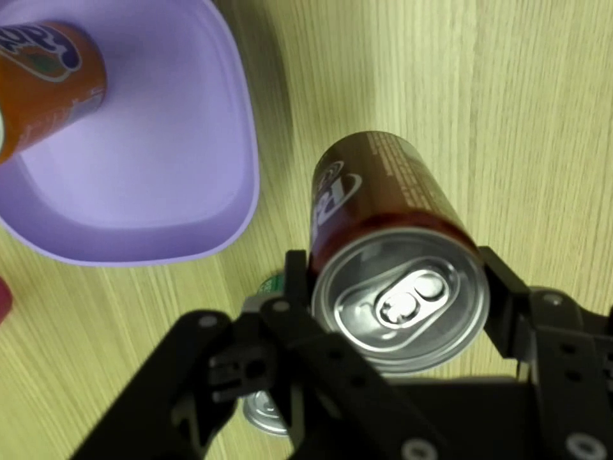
In camera coordinates, the spot at pixel [454, 89] has a depth of 0.29 m.
The distance from the plate near [145, 140] to the Fanta can near [49, 83] is 0.09 m.
Judging by eye, the plate near [145, 140] is 0.31 m from the camera.
Comparing how far the spot at pixel [199, 84] and the Fanta can near [49, 83] are from the camera, the nearer is the Fanta can near [49, 83].
The camera is separated from the spot at pixel [599, 87] by 0.29 m.
The estimated distance from the spot at pixel [454, 89] to the spot at pixel [464, 186] is 0.07 m.
Of the two, the spot at pixel [27, 68] and the spot at pixel [506, 327], the one nearest the camera is the spot at pixel [506, 327].
From the lens, the spot at pixel [464, 186] is about 0.32 m away.
